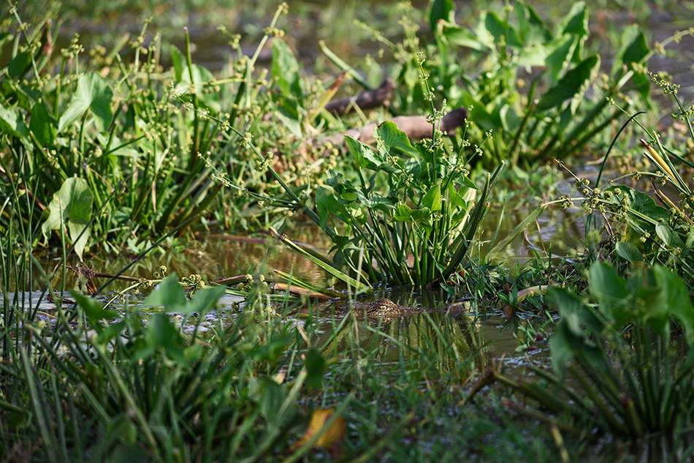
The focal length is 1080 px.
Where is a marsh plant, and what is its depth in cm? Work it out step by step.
Location: (405, 205)
Edge pixels: (351, 268), (462, 141)
Apparent span = √((462 - 351)² + (268 - 141)²) = 169 px
True span ≈ 45.0 cm
Distance from the camera = focal length · true span / apparent span = 1080 · 45.0 / 169 = 287.6 cm
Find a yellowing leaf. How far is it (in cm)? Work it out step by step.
Location: (319, 426)
Edge pixels: (292, 447), (342, 418)
Apparent span = √((342 - 292)² + (447 - 418)²) = 58 px
True span ≈ 12.1 cm
Distance from the camera = focal length · true span / apparent span = 1080 · 12.1 / 58 = 225.3 cm
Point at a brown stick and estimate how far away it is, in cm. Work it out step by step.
Location: (364, 99)
Edge pixels: (325, 108), (394, 88)
Apparent span = √((394 - 325)² + (108 - 88)²) = 72 px
True span ≈ 28.7 cm
Distance from the camera = focal length · true span / apparent span = 1080 · 28.7 / 72 = 430.5 cm
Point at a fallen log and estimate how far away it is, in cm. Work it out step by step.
Location: (405, 126)
Edge pixels: (321, 140), (467, 118)
Apparent span = √((467 - 321)² + (140 - 118)²) = 148 px
True span ≈ 52.0 cm
Distance from the camera = focal length · true span / apparent span = 1080 · 52.0 / 148 = 379.5 cm
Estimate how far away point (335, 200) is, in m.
2.829
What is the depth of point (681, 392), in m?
2.218
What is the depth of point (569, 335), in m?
2.140
